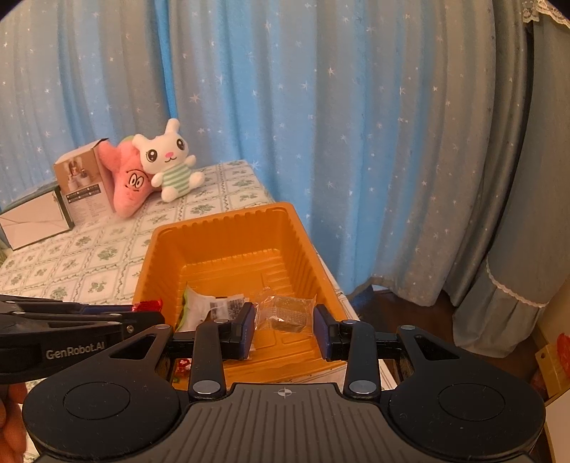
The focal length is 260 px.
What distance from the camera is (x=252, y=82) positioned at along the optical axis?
2.283ft

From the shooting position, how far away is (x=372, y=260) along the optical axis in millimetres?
1171

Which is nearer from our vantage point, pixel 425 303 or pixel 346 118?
pixel 346 118

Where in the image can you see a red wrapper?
(147,305)

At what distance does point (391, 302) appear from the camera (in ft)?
4.09

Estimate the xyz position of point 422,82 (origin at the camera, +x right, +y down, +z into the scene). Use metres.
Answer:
(0.459, -0.541, 0.674)

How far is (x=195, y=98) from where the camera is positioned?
657 millimetres

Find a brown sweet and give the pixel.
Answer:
[285, 313]

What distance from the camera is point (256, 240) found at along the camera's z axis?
412 mm

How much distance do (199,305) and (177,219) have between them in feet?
0.91

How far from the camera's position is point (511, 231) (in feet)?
2.36

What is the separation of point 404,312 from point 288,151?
92.6 cm

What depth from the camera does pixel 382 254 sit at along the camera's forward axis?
3.799 feet

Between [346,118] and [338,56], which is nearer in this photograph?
[338,56]

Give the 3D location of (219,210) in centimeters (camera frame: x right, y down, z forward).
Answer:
(-12.9, -7.3, 53.3)

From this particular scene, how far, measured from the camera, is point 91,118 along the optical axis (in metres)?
0.67

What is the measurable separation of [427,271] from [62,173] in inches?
54.33

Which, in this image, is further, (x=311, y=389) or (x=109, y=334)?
(x=109, y=334)

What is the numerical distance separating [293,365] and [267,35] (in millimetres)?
822
